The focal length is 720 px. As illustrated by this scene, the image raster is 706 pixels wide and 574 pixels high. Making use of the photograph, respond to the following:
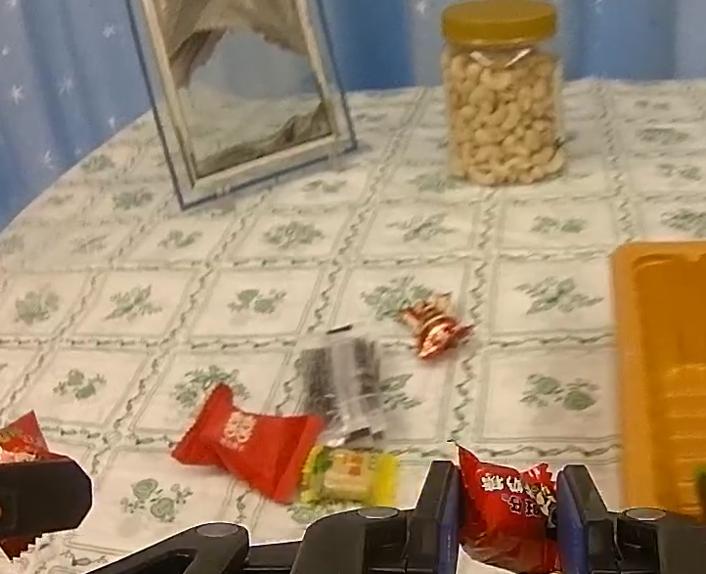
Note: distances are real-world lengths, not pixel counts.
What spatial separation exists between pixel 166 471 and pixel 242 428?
5.9 cm

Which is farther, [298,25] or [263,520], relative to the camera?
[298,25]

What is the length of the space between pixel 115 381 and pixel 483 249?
260 mm

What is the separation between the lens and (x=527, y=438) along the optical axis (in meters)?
0.35

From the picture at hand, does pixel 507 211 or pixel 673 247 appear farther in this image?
pixel 507 211

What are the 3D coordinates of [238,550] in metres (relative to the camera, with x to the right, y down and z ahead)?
(-0.016, 0.033, 0.089)

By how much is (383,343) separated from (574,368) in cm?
11.4

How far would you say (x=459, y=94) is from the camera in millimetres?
565

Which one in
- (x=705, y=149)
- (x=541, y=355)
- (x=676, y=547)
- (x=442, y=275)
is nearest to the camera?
(x=676, y=547)

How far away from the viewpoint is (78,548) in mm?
338

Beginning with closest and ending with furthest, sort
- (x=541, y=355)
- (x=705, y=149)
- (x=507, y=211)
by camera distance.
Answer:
(x=541, y=355) → (x=507, y=211) → (x=705, y=149)

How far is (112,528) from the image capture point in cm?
34.7

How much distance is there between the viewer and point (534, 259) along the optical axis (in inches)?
18.65

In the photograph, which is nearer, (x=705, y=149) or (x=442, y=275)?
(x=442, y=275)

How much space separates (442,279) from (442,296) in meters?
0.04

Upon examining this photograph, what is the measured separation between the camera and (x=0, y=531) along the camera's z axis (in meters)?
0.15

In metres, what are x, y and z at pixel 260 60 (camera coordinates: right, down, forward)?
(-0.087, -0.197, 0.623)

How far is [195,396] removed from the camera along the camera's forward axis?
1.397 ft

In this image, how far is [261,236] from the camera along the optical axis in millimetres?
571

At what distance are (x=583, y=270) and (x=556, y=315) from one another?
0.164ft

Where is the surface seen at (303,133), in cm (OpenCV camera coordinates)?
(-4.7, -13.6, 64.8)

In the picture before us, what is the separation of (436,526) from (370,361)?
0.30 m

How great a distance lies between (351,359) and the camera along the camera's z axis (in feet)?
1.30
